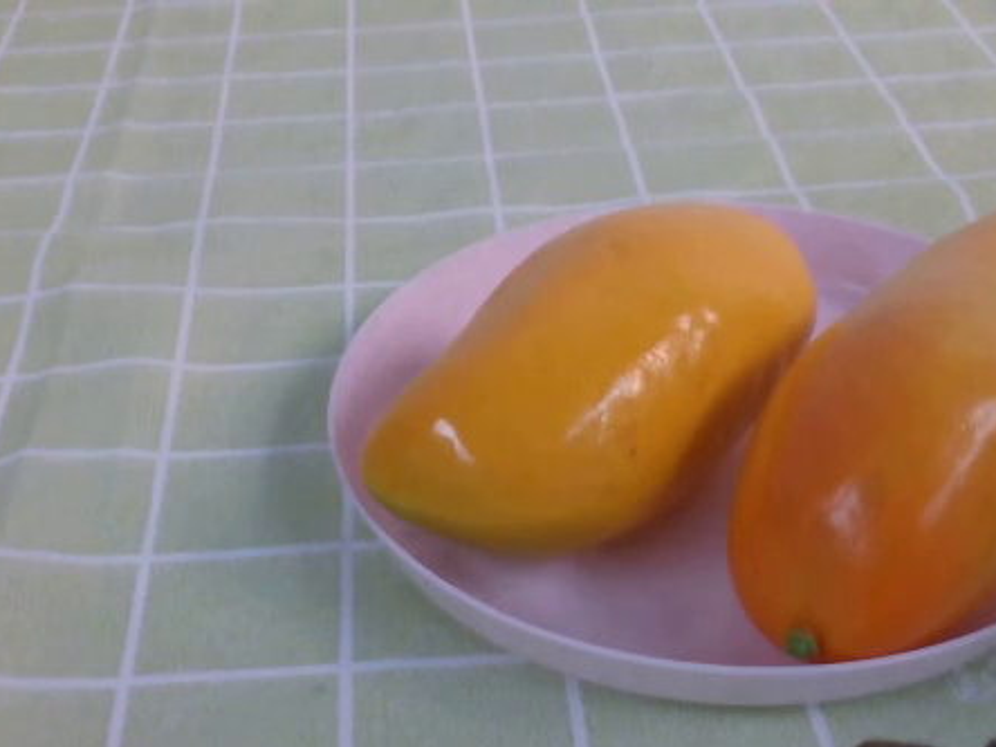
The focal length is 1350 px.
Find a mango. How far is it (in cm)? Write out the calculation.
Pixel: (626, 353)
Edges: (496, 289), (703, 479)
Span in the image = √((703 - 496)² + (479 - 289)²) = 281 px
True span ≈ 6.2 cm
Depth = focal length × true span / span in the image = 1350 × 6.2 / 281 = 29.8 cm
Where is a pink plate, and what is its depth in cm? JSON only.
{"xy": [642, 618], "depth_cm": 28.9}
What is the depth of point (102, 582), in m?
0.309
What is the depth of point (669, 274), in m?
0.289
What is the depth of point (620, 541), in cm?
30.4
